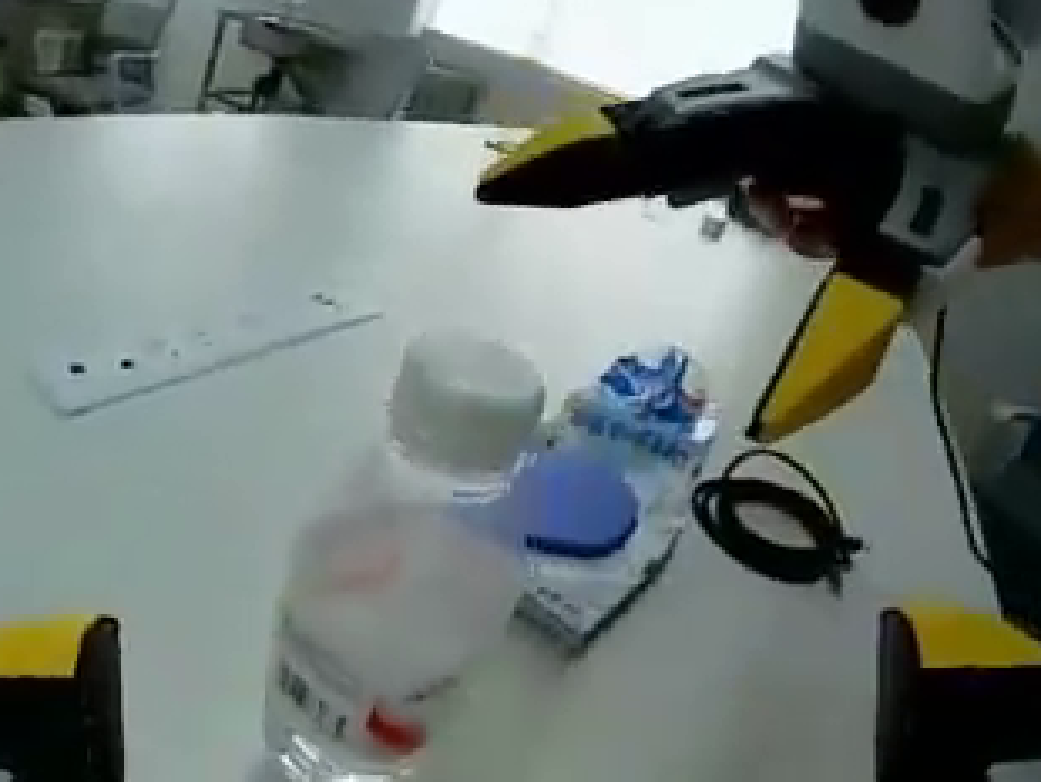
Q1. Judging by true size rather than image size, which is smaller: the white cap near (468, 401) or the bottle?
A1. The white cap

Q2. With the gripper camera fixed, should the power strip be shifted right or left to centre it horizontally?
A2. Right

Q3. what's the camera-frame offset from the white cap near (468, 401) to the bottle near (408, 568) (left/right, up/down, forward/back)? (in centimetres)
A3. Left by 1.4 cm; down by 3.9 cm; forward by 0.9 cm

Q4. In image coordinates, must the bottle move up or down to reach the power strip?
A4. Up

